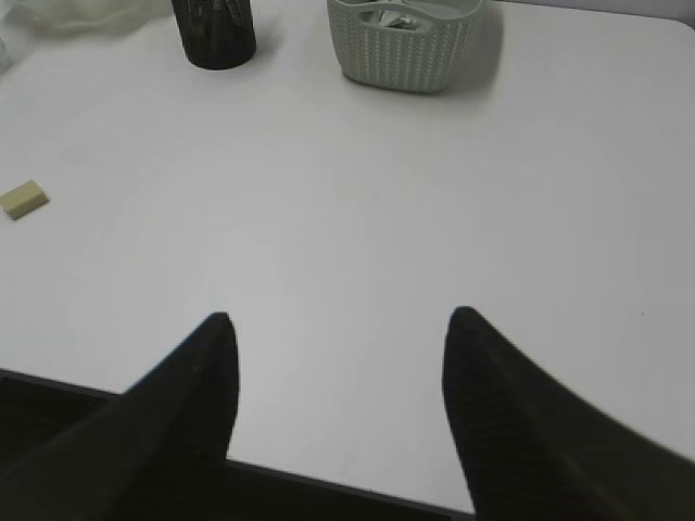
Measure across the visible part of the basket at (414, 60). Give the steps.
Real span ~ 13.0 cm
Edges: (333, 46), (470, 46)
Span in the image = 470 - 333 = 137 px
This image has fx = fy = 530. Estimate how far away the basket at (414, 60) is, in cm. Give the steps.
Depth = focal length * real span / span in the image = 530 * 13.0 / 137 = 50.3 cm
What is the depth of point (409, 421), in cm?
32.6
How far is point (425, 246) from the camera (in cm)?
41.1
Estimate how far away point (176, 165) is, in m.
0.468
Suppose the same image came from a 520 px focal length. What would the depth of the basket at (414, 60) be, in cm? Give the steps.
Depth = focal length * real span / span in the image = 520 * 13.0 / 137 = 49.3 cm
